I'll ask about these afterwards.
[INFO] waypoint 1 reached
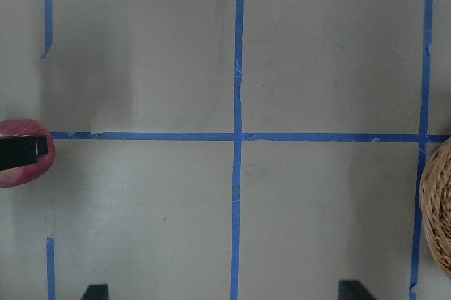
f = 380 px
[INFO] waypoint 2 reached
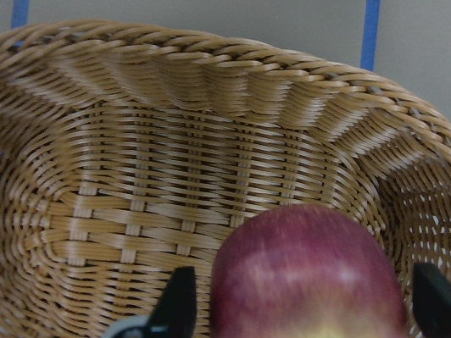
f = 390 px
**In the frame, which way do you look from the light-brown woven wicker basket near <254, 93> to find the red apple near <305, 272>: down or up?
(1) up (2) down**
2

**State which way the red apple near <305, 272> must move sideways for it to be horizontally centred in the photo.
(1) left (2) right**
1

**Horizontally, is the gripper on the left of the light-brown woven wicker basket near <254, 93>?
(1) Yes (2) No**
2

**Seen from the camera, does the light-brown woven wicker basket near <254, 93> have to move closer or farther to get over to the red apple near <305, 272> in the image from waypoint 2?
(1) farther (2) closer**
2

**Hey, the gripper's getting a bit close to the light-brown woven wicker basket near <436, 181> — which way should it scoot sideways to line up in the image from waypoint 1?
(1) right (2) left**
1

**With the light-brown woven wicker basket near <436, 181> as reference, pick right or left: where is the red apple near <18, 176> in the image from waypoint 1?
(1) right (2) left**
2

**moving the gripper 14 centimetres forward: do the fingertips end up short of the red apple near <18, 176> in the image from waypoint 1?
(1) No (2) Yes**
2

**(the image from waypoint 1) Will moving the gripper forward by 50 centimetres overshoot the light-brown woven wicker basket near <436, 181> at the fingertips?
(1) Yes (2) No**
1

